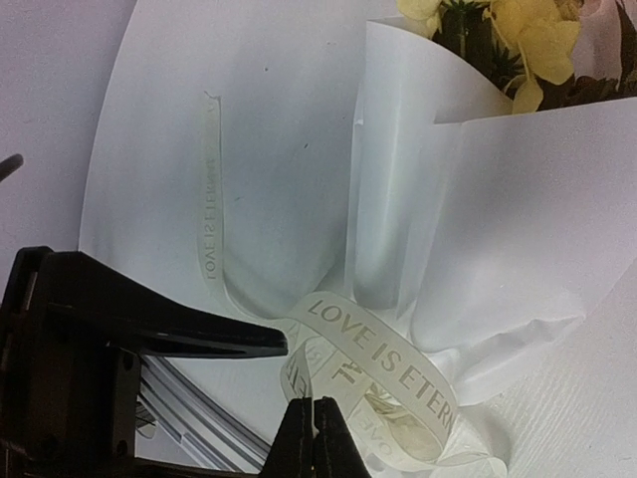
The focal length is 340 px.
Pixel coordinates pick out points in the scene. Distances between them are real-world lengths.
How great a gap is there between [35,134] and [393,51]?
1.759 ft

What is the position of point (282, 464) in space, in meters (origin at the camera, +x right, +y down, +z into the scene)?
(-0.006, 0.049, 0.064)

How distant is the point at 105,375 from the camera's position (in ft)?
0.380

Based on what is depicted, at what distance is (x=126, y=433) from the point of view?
0.117m

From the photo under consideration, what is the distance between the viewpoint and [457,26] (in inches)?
4.98

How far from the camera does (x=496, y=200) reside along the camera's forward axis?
9.8 cm

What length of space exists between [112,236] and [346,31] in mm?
391

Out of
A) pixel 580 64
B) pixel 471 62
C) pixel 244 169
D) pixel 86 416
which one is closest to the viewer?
pixel 86 416

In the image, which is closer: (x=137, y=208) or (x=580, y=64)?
(x=580, y=64)

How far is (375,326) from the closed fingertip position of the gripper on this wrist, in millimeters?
59

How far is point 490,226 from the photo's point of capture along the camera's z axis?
103 mm

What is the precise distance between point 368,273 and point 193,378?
11.10 inches

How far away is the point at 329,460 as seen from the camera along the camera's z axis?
64 mm

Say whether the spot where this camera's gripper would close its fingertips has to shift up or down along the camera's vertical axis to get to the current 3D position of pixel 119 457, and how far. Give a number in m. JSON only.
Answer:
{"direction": "down", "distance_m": 0.038}

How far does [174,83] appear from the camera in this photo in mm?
345

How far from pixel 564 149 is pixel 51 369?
6.70 inches

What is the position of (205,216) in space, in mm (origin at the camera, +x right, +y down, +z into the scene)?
(-101, -22, 317)

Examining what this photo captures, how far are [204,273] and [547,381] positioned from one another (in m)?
0.302

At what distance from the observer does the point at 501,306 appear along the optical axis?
4.51 inches

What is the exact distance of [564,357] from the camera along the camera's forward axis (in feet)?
0.543

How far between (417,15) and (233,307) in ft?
0.875

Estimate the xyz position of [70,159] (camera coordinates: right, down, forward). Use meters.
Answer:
(-0.392, -0.130, 0.453)

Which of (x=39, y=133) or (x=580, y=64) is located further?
(x=39, y=133)

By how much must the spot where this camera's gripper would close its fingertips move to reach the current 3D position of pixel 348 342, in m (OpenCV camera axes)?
(0.014, -0.008, 0.047)

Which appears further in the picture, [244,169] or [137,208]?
[137,208]

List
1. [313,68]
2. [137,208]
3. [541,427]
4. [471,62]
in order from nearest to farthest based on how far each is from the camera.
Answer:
1. [471,62]
2. [541,427]
3. [313,68]
4. [137,208]

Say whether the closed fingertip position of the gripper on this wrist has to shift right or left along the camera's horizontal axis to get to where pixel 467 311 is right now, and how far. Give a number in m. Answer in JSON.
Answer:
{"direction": "right", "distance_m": 0.058}
